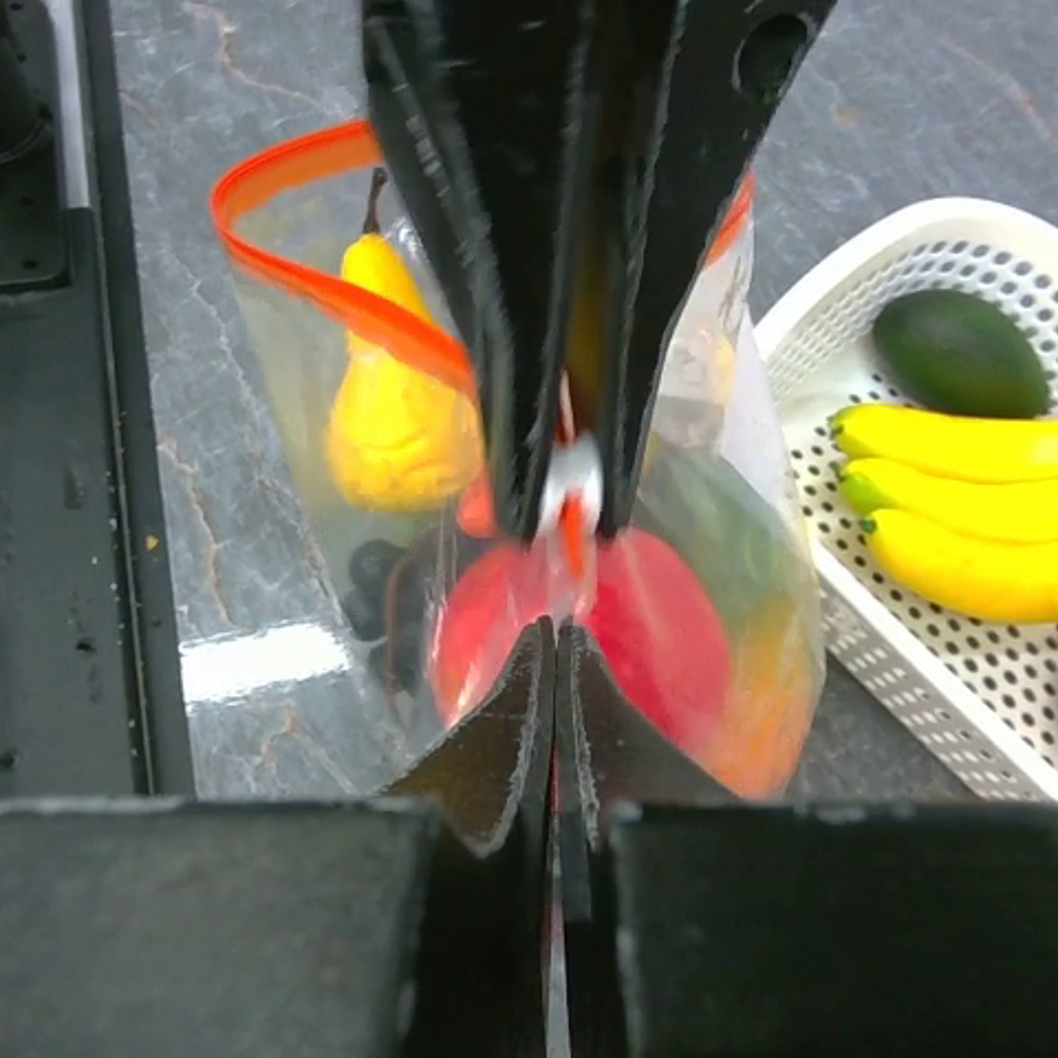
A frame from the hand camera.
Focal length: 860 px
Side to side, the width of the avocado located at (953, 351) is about 7.6 cm.
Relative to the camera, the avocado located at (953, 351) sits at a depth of 42.9 cm.
